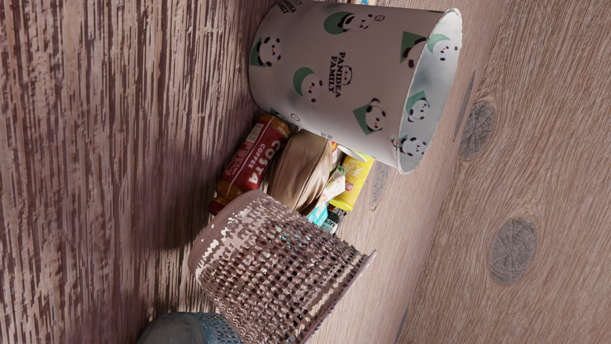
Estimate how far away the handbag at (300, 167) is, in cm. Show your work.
Endpoints: (320, 136), (285, 205)
Actual size ≈ 13.2 cm
Size in the image = √((320 - 285)² + (205 - 136)²) = 77 px
Focal length ≈ 440 px
Distance = focal length × actual size / size in the image = 440 × 13.2 / 77 = 75.4 cm
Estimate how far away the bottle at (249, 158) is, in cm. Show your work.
Endpoints: (276, 117), (213, 215)
Actual size ≈ 18.0 cm
Size in the image = √((276 - 213)² + (215 - 117)²) = 117 px
Distance = focal length × actual size / size in the image = 440 × 18.0 / 117 = 67.7 cm
